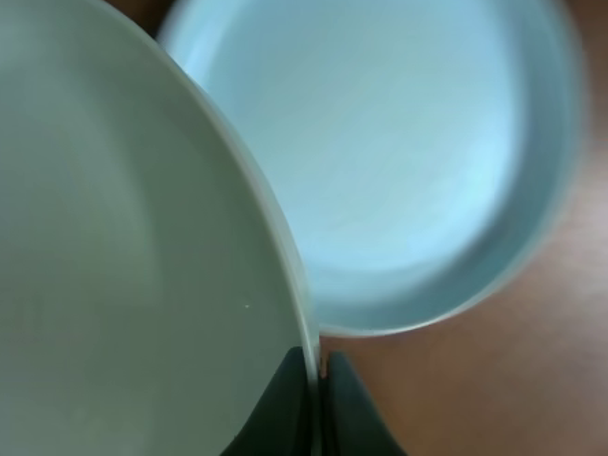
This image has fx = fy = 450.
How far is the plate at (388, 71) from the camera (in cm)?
21.8
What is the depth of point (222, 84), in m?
0.208
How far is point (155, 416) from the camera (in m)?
0.122
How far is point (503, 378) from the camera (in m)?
0.237
